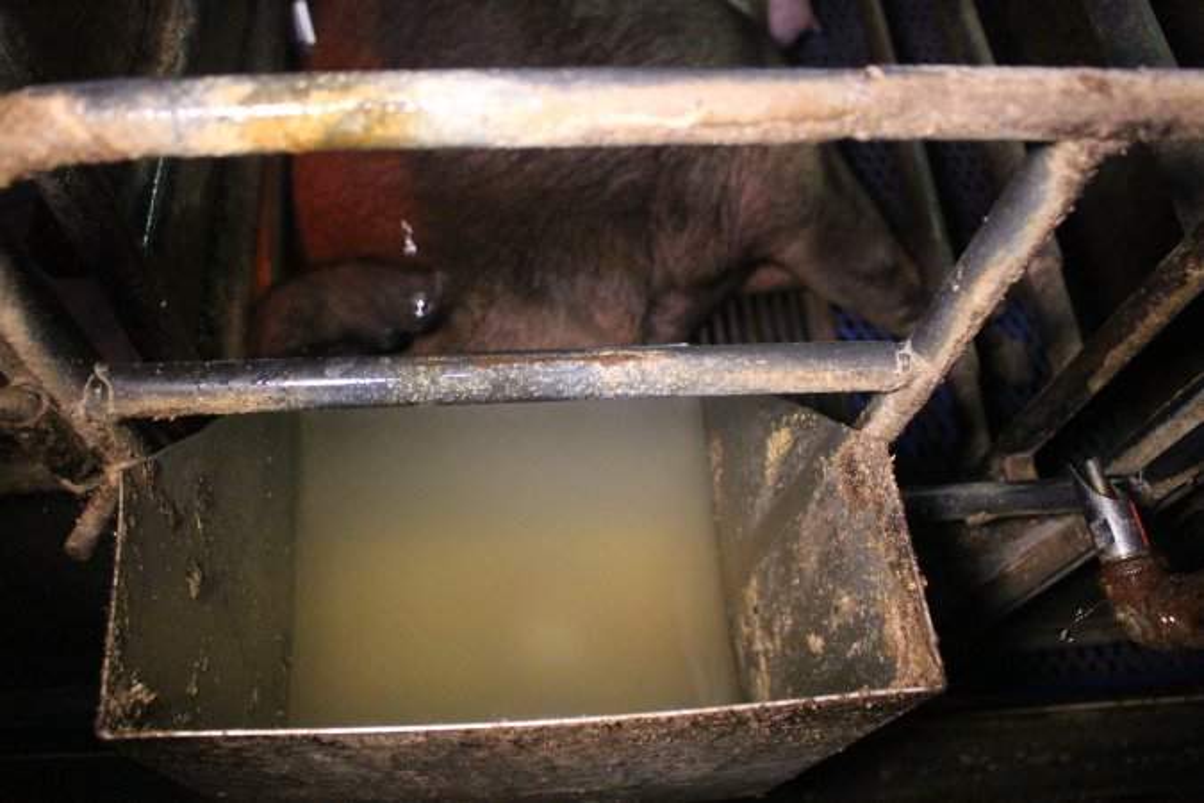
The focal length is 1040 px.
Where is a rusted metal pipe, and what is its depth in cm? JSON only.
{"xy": [487, 379], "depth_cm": 57.3}
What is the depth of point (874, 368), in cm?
57.3
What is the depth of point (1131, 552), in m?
0.702
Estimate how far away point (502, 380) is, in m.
0.573
